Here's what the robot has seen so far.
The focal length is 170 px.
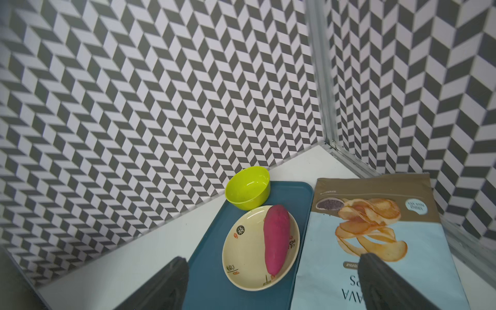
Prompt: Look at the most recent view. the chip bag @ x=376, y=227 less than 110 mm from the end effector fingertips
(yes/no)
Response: No.

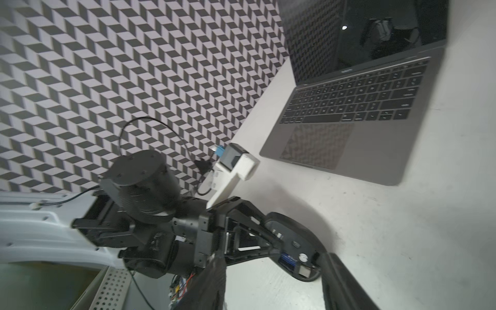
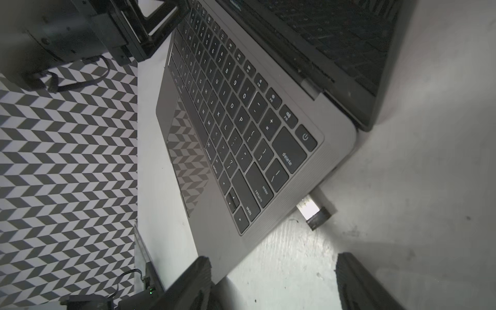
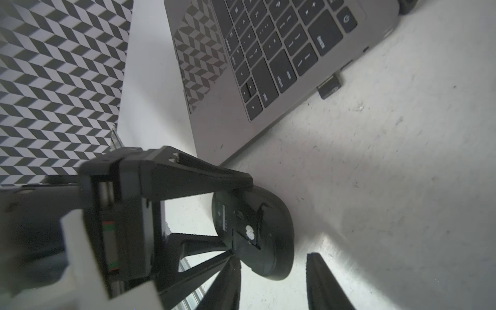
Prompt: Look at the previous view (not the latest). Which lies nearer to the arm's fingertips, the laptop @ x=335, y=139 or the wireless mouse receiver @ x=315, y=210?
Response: The wireless mouse receiver.

